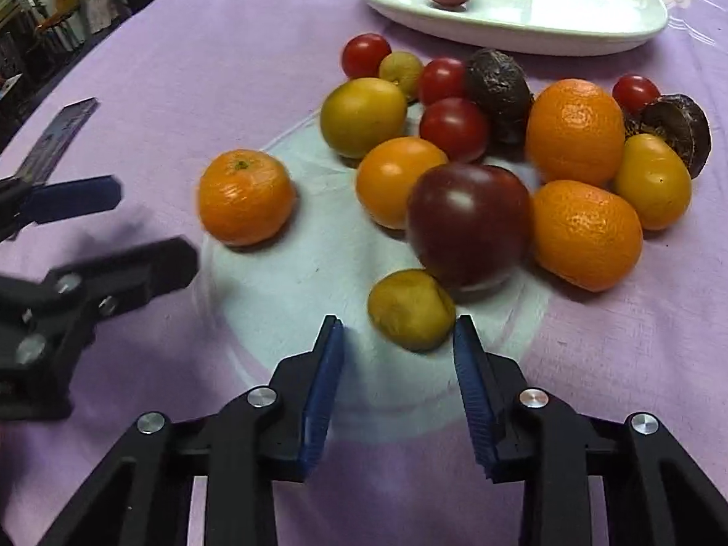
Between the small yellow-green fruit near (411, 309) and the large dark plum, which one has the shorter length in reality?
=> the small yellow-green fruit
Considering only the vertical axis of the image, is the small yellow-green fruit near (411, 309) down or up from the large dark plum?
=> down
